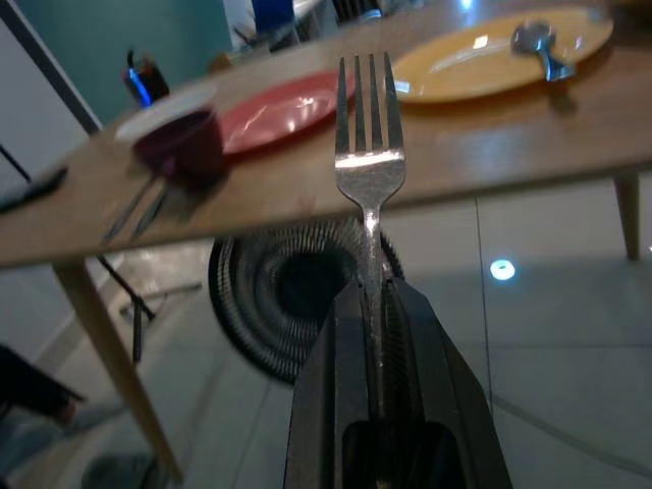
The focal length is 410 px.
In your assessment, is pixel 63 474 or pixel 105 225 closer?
pixel 105 225

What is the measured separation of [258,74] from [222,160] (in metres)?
0.338

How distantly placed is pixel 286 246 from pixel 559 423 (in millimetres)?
627

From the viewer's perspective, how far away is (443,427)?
0.066 metres

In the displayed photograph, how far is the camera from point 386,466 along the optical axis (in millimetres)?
72

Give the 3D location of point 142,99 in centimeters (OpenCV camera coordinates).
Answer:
(-41.0, -31.5, 93.2)

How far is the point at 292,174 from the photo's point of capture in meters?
0.381

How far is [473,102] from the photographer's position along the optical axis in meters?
0.354

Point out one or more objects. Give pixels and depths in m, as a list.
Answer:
- fork (368, 154): 0.131 m

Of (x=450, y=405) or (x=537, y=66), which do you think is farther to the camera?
(x=537, y=66)

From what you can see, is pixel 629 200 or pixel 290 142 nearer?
pixel 290 142

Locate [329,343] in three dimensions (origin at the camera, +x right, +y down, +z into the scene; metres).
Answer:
(0.001, 0.019, 0.075)

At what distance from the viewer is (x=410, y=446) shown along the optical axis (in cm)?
7.1

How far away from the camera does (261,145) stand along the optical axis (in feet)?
1.447

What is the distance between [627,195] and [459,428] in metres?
1.109

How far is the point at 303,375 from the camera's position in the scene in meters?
0.074

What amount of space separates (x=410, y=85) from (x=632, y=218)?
33.76 inches

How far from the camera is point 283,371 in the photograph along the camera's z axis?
0.652m
